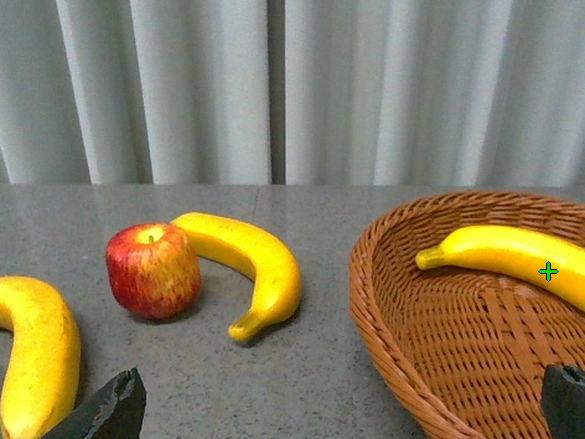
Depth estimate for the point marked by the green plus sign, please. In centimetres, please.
37.7
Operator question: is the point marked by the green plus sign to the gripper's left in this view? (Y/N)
N
